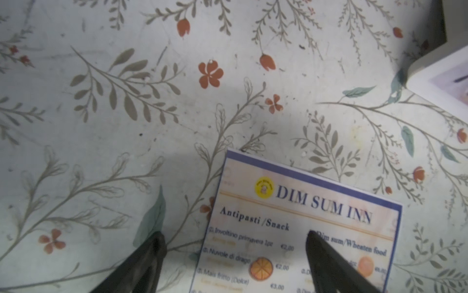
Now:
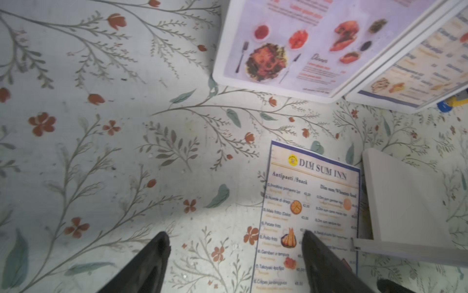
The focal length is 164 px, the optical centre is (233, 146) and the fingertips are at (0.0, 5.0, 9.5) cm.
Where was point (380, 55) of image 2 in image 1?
out of view
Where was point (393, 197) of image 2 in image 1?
out of view
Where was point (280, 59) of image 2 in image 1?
out of view
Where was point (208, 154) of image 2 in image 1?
[365, 178]
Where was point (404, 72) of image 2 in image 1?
out of view
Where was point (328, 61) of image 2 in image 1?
out of view
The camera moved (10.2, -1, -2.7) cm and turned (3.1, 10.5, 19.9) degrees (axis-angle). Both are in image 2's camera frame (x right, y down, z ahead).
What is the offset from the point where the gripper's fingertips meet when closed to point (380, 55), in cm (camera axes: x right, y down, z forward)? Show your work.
Match in image 1: out of view, so can't triangulate
Depth by eye ≈ 15.5 cm
Right of the camera ≈ 13.9 cm
Down from the camera ≈ -8.0 cm
Offset = (right, down, depth) - fingertips = (13.9, -8.0, 15.5) - (0.0, 5.0, 9.5) = (13.9, -13.0, 6.0) cm
If I closed now, would that point be between the fingertips? no
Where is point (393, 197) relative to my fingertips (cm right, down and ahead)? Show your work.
Match in image 1: out of view, so can't triangulate
Depth by eye ≈ 22.3 cm
Right of the camera ≈ 21.8 cm
Down from the camera ≈ 6.6 cm
Offset = (right, down, depth) - fingertips = (21.8, 6.6, 22.3) - (0.0, 5.0, 9.5) = (21.8, 1.6, 12.8) cm
If I closed now, would that point be between the fingertips? no
